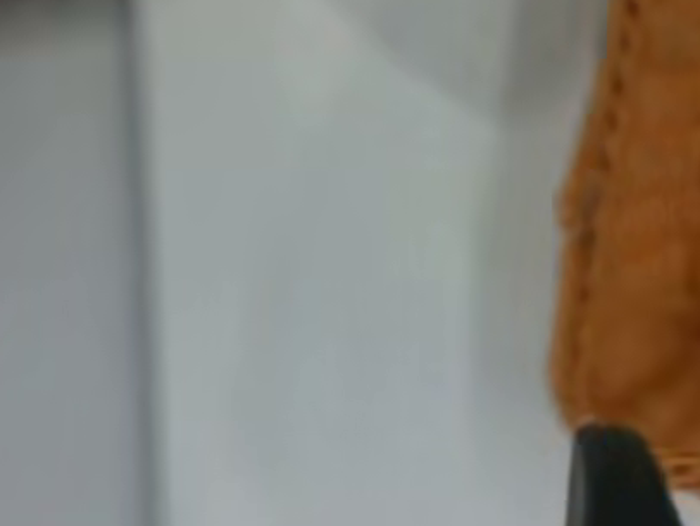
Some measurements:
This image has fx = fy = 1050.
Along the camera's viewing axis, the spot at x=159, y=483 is 0.598 m out.
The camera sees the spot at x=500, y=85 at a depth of 0.476 m.
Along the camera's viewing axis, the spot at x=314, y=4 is 0.513 m out.
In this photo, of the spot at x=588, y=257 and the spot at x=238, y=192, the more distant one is the spot at x=238, y=192.
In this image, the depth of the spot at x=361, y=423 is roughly 0.533 m.
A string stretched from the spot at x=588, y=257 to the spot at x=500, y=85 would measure 0.151 m.
